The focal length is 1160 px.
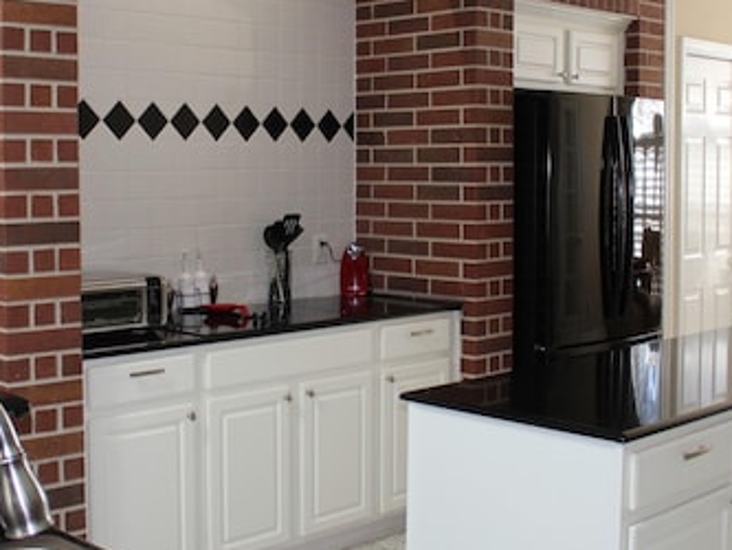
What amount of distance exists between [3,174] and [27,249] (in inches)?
8.3

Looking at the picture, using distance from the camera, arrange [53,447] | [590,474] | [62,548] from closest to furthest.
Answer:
[62,548], [590,474], [53,447]

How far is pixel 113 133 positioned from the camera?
399 cm

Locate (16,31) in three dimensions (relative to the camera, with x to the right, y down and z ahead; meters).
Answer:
(-0.94, -0.65, 3.06)

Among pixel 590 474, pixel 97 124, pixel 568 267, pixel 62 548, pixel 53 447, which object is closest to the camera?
pixel 62 548

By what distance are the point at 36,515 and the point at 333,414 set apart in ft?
9.79

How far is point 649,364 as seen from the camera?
318 cm

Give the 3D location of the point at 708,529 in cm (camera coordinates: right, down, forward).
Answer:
(78, 58, 269)

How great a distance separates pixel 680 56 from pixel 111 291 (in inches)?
133

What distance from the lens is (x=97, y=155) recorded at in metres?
3.95

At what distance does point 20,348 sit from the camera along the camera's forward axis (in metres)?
3.13

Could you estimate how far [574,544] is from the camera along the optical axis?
98.7 inches

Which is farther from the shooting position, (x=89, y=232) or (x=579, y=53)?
(x=579, y=53)

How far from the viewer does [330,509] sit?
4141 millimetres

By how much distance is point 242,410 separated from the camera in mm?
3805

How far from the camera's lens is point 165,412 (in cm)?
359

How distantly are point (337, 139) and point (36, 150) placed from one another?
1.90 m

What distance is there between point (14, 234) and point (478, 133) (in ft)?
6.72

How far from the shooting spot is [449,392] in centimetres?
283

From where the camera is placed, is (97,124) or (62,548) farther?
(97,124)

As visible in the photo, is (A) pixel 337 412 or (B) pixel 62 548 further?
(A) pixel 337 412

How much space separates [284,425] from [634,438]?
1.75 meters

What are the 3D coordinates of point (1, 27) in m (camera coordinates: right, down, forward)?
(-0.98, -0.66, 3.04)
